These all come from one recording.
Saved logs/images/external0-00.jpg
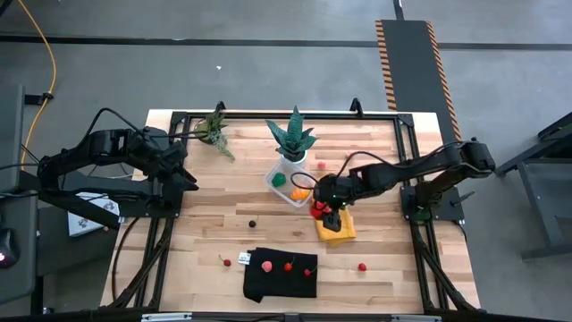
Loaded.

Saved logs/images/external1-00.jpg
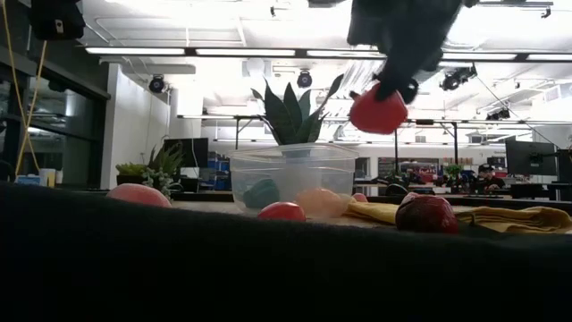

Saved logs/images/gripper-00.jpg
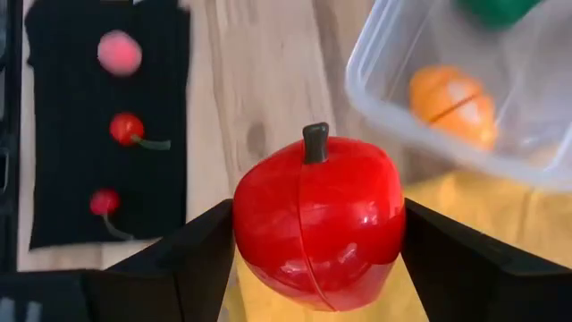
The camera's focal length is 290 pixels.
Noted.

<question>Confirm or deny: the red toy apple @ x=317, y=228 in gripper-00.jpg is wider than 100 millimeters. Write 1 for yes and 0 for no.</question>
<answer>0</answer>
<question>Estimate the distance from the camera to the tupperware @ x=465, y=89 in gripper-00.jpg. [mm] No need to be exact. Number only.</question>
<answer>183</answer>
